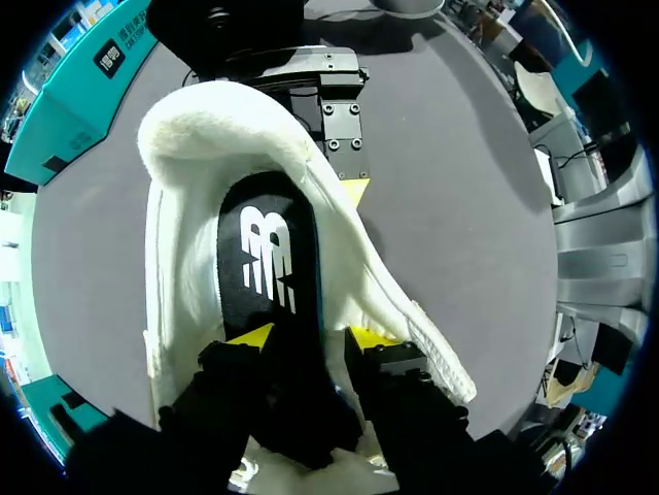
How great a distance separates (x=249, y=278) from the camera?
0.374 ft

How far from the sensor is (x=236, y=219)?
11.3cm

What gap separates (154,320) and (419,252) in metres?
0.172

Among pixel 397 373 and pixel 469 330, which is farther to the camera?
pixel 469 330

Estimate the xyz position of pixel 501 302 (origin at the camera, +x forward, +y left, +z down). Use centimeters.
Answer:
(15.9, -18.2, 5.7)

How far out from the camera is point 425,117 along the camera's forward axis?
172mm

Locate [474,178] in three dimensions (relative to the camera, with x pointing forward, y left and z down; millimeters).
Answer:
(169, -150, -67)

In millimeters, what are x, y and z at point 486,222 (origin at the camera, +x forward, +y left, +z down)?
(166, -159, -24)

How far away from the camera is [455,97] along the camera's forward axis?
17.9 centimetres

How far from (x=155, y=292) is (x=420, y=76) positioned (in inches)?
12.00

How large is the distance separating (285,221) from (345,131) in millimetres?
57

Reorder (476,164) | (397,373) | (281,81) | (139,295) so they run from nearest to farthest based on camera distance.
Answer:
(397,373) < (281,81) < (139,295) < (476,164)

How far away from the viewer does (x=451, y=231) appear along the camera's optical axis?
0.532 feet

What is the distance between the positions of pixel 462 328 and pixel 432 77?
280 mm

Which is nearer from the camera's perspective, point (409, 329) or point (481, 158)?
point (409, 329)

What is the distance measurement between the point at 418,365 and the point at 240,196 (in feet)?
0.388

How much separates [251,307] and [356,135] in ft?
0.358

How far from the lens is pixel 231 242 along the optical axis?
0.113 meters

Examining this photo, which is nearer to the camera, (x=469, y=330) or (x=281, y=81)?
(x=281, y=81)

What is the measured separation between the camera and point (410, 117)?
6.72 inches

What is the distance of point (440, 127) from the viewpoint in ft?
0.565

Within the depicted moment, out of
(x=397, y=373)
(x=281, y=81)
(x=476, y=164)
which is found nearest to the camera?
(x=397, y=373)

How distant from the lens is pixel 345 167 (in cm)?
10.3
